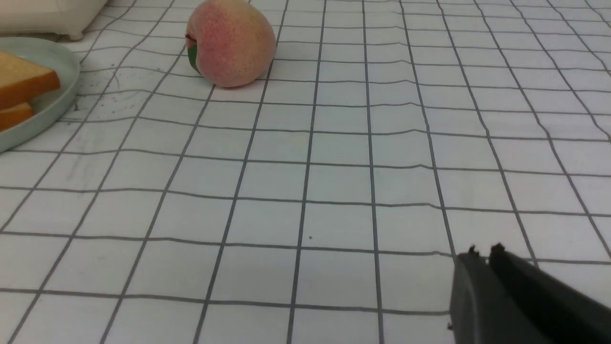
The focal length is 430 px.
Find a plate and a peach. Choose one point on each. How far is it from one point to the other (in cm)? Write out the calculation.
Plate: pixel (69, 96), depth: about 37.3 cm
Peach: pixel (231, 45), depth: about 36.2 cm
Offset in the image plane: about 14.7 cm
Depth offset = 37.3 - 36.2 = 1.1 cm
Straight-line distance = sqrt(offset in the image plane^2 + depth offset^2) = sqrt(14.7^2 + 1.1^2) = 14.7 cm
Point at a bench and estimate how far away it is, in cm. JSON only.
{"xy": [343, 186], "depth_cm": 31.0}
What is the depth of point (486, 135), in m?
0.353
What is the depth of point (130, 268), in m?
0.259
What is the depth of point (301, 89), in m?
0.406
